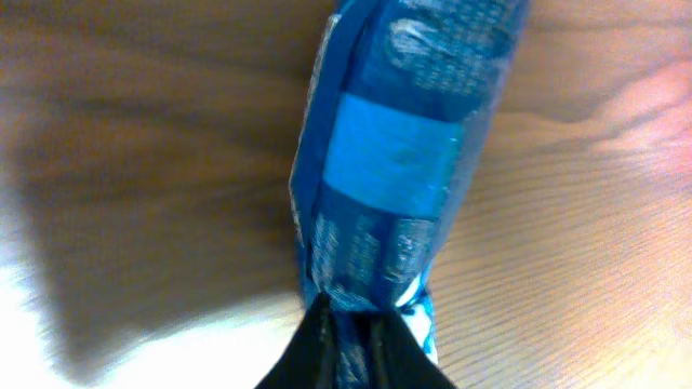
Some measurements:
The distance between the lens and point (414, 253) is 73 millimeters.
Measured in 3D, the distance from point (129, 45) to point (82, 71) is 11 millimeters.
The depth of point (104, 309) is 83 millimeters.
